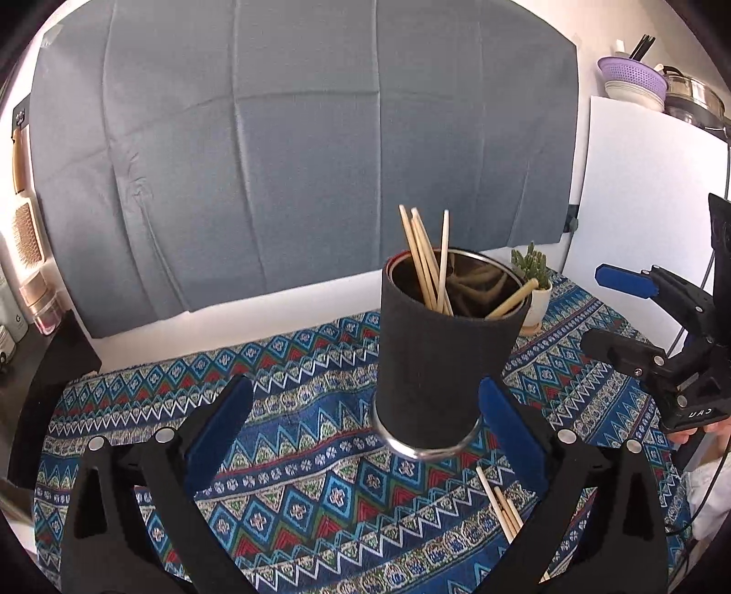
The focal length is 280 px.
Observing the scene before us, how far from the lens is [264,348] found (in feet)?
1.141

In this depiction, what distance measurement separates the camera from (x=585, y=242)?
0.649m

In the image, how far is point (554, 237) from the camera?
0.661 m

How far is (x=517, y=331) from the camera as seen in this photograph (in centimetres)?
16.2

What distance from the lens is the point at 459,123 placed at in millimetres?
401

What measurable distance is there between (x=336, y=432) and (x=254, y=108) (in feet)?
1.308

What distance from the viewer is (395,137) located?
382mm

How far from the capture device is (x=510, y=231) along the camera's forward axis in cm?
58.6

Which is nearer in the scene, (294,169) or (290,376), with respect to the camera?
(290,376)

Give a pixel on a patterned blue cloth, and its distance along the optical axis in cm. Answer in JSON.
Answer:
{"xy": [320, 479], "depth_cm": 21.3}

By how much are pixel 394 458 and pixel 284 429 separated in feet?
0.368

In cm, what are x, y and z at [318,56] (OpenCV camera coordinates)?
(-6.3, -33.1, 27.8)

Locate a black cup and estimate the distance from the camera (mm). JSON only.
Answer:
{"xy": [446, 361], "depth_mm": 165}

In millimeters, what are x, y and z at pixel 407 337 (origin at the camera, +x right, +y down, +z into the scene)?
(27, 24, 172)

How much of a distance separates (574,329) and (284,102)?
1.845 feet

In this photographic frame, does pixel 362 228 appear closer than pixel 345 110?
No

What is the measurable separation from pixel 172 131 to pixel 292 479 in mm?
432

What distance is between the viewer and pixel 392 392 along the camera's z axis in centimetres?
21.2

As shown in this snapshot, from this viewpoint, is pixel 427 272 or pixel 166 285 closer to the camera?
pixel 427 272
